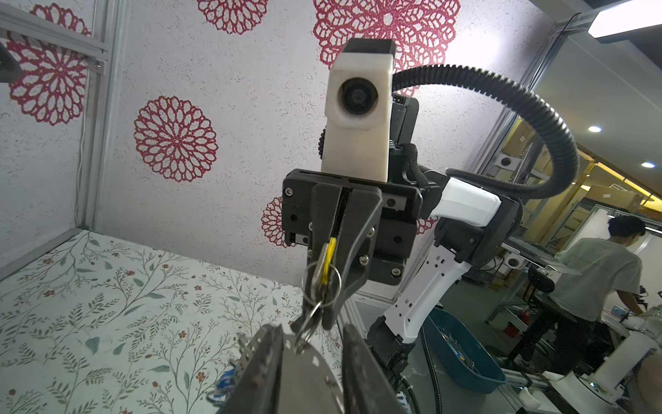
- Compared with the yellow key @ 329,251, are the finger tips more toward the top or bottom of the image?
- bottom
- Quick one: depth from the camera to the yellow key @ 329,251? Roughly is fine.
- 116 millimeters
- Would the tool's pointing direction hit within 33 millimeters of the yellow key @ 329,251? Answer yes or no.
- yes
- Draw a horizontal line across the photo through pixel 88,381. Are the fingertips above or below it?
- above
